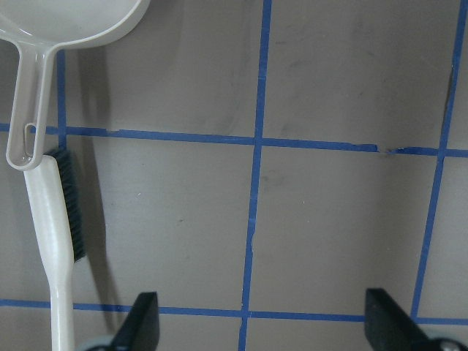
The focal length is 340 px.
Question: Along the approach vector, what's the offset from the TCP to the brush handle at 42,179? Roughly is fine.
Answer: 22 cm from the fingertips.

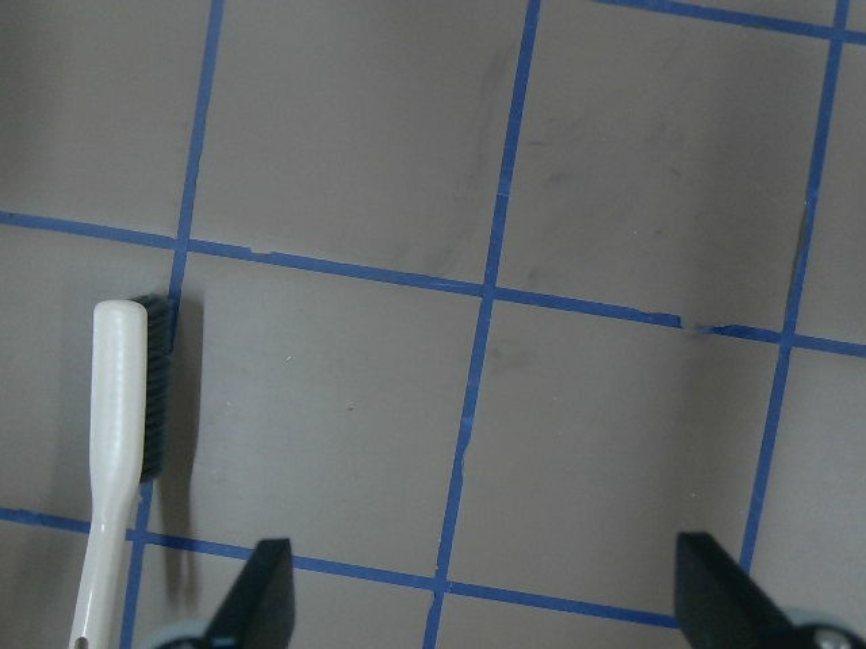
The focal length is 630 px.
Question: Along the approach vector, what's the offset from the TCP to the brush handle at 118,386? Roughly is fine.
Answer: 28 cm from the fingertips.

